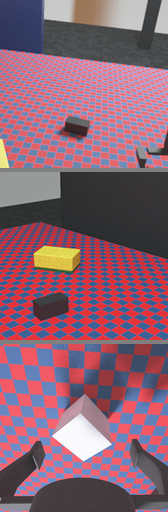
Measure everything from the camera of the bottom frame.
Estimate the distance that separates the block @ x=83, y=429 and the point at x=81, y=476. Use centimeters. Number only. 18.3
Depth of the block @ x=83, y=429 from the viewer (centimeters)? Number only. 15.2
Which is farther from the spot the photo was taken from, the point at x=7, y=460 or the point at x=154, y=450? point at x=7, y=460
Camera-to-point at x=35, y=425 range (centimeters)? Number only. 23.1
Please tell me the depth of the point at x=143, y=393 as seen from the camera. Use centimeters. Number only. 18.4
